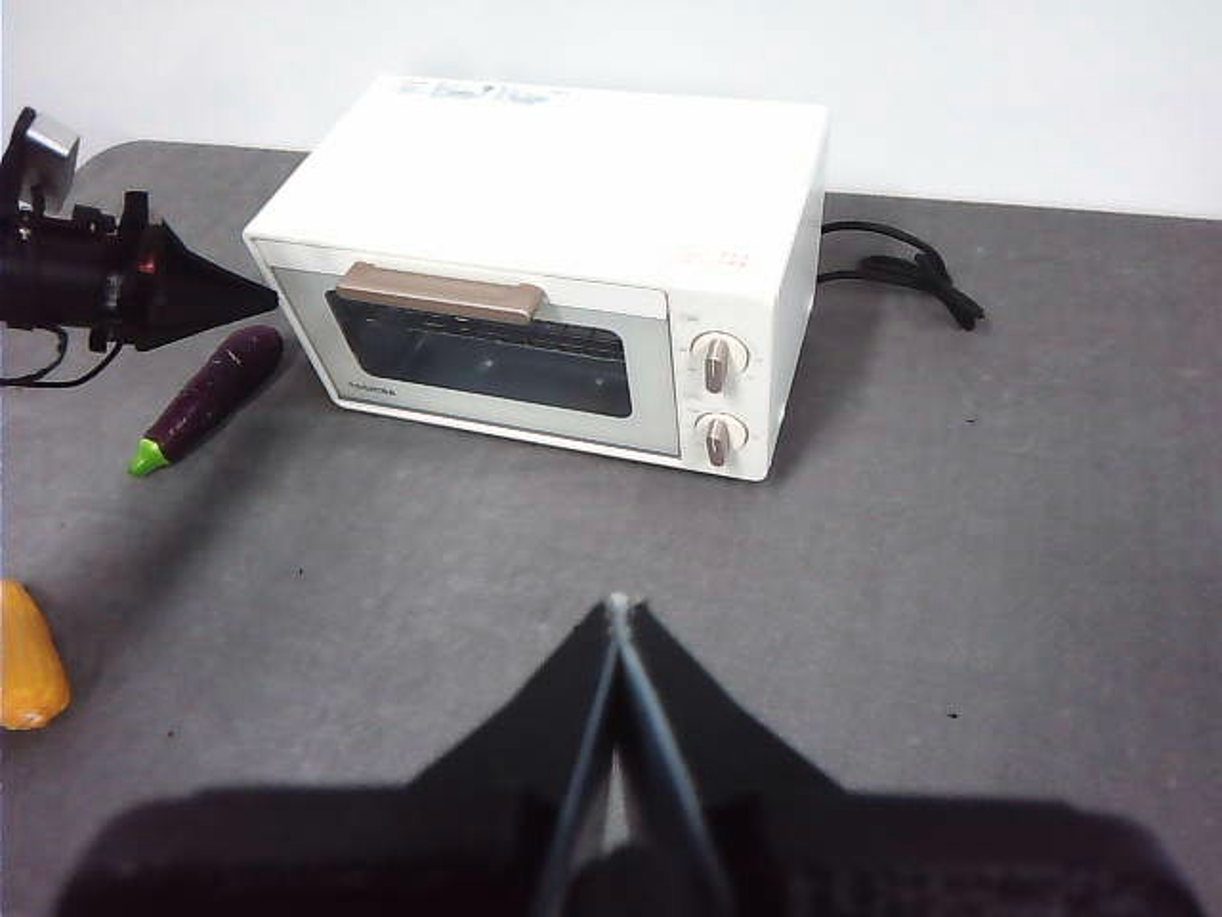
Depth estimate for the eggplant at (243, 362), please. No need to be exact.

76 cm.

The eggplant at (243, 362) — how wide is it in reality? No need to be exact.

4 cm.

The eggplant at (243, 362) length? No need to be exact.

17 cm.

